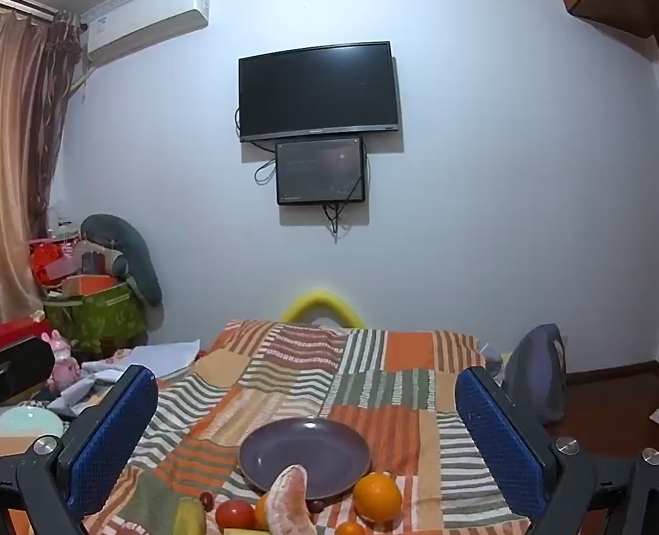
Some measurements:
Looking at this photo, is point (173, 257) or point (79, 395) farther from where the picture was taken?
point (173, 257)
Distance of point (417, 192) from the lens, in meters?
1.51
Which of point (23, 308) and point (80, 119) is the camera farther from?
point (80, 119)
How far would I have to move to get from point (80, 119) to point (112, 97) in a straight line, in meters?
0.30
Guess how far point (112, 97) is from the lens. In meters, please.
1.65
Find the real distance, not the image one, between point (417, 192) and point (23, 308). In meters, please.
2.05
Estimate depth: point (402, 189). In meters, please.
1.52
